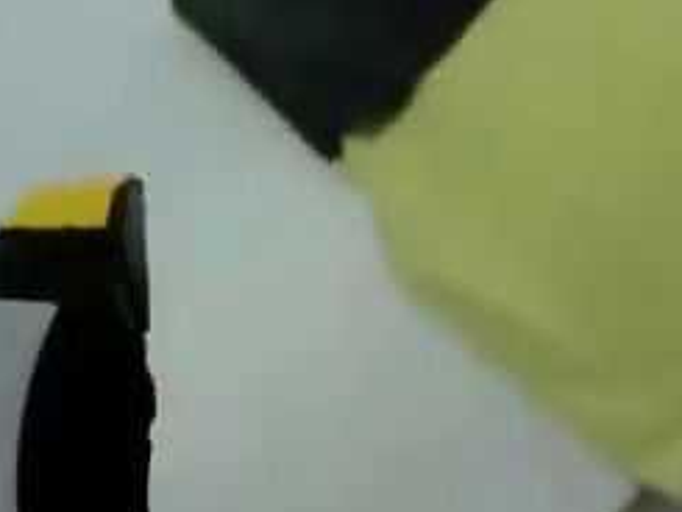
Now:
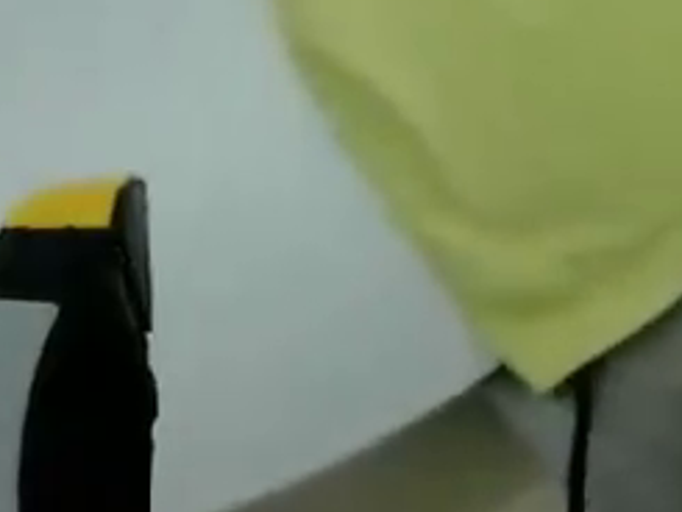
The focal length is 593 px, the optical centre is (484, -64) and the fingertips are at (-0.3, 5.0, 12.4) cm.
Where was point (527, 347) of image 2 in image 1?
[666, 469]
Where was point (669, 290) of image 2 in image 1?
out of view
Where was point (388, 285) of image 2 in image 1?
[530, 452]
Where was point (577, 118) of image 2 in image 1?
[670, 273]
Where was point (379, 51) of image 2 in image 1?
[486, 268]
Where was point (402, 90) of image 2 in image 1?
[509, 291]
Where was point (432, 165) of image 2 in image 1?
[552, 347]
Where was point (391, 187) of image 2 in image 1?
[523, 378]
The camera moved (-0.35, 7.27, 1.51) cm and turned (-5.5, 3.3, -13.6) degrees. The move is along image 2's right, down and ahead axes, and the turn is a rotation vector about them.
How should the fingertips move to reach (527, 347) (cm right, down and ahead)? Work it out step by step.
Same point in image 1: (666, 469)
Lens distortion: too large to triangulate
Depth ≈ 17.0 cm
Right of the camera ≈ 1.5 cm
Down from the camera ≈ 14.4 cm
From the fingertips = (right, down, depth) − fingertips = (1.5, 14.4, 17.0) − (-0.3, 5.0, 12.4) = (1.8, 9.4, 4.6) cm
If I closed now, would that point be between the fingertips? no
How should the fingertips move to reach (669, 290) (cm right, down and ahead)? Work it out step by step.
Same point in image 1: out of view, so can't triangulate
Depth ≈ 18.9 cm
Right of the camera ≈ 7.1 cm
Down from the camera ≈ 13.6 cm
From the fingertips = (right, down, depth) − fingertips = (7.1, 13.6, 18.9) − (-0.3, 5.0, 12.4) = (7.4, 8.6, 6.5) cm
If I closed now, would that point be between the fingertips? no
